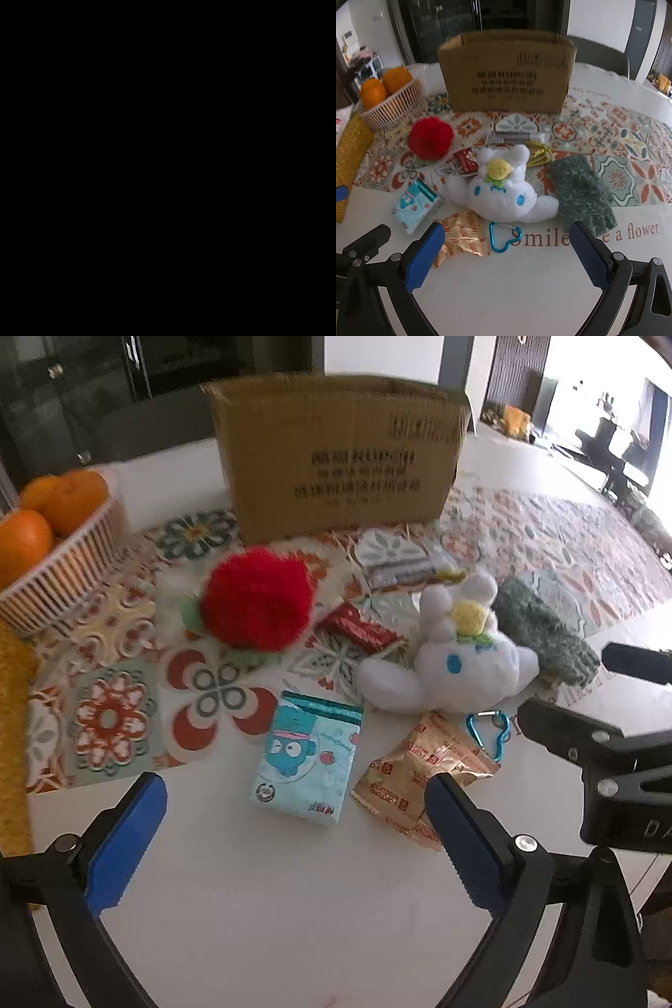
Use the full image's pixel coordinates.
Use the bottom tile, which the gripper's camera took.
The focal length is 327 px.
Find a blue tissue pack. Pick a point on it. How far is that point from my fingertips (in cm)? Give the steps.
Where the fingertips would meet: pixel (294, 770), depth ≈ 13.1 cm
Blue tissue pack: pixel (308, 761), depth ≈ 17.9 cm
Ahead = object depth - fingertip depth = 17.9 - 13.1 = 4.8 cm
Right of the fingertips ≈ 0.7 cm
Down from the fingertips ≈ 0.8 cm
Distance = √(ahead² + right² + down²) = √(4.8² + 0.7² + 0.8²) = 4.9 cm
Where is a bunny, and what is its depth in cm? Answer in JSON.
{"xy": [453, 662], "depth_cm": 18.5}
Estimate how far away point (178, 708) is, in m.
0.23
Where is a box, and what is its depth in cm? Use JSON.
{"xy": [338, 466], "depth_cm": 24.1}
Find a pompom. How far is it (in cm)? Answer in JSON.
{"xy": [260, 602], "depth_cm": 19.6}
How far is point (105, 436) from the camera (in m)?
0.41
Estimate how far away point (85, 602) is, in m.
0.28
